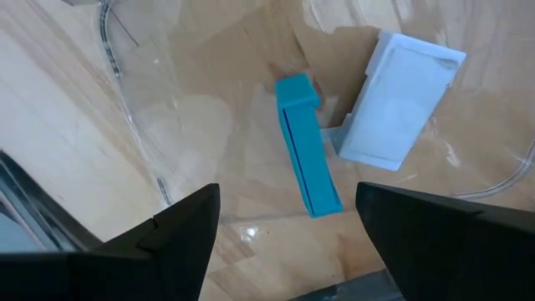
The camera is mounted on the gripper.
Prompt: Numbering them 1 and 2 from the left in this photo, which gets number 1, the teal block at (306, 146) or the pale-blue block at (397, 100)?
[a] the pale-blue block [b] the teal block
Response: [b] the teal block

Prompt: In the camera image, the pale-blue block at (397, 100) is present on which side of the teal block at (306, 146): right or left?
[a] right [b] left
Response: [a] right

